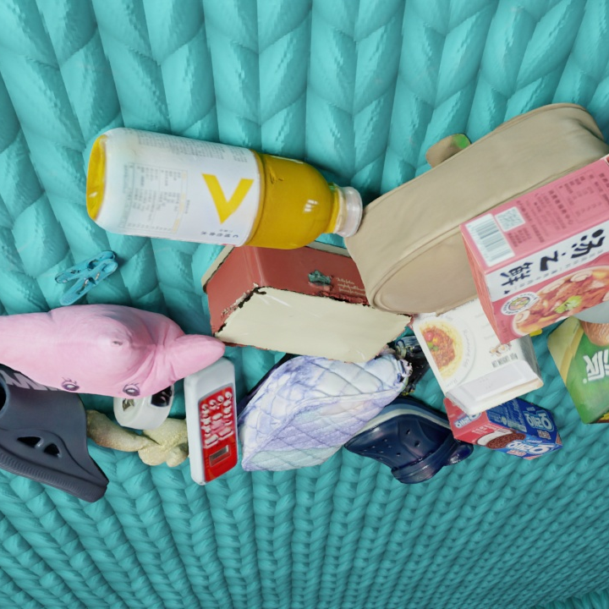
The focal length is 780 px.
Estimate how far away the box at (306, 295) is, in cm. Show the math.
Edges: (202, 287), (409, 317)
Real size across the line of sight ~ 17.8 cm
Size in pixels = sqrt((409 - 202)**2 + (317 - 287)**2) = 209 px
Depth = focal length * real size / size in pixels = 780 * 17.8 / 209 = 66.4 cm
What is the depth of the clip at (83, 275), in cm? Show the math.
Edges: (59, 299), (119, 265)
Real size across the line of sight ~ 5.4 cm
Size in pixels = sqrt((119 - 59)**2 + (299 - 265)**2) = 69 px
Depth = focal length * real size / size in pixels = 780 * 5.4 / 69 = 61.0 cm
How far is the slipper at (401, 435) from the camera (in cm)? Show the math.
Edges: (344, 446), (473, 449)
Real size across the line of sight ~ 16.2 cm
Size in pixels = sqrt((473 - 344)**2 + (449 - 446)**2) = 129 px
Depth = focal length * real size / size in pixels = 780 * 16.2 / 129 = 98.0 cm
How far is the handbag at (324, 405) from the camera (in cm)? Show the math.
Edges: (244, 469), (408, 364)
Real size across the line of sight ~ 20.8 cm
Size in pixels = sqrt((408 - 244)**2 + (469 - 364)**2) = 195 px
Depth = focal length * real size / size in pixels = 780 * 20.8 / 195 = 83.2 cm
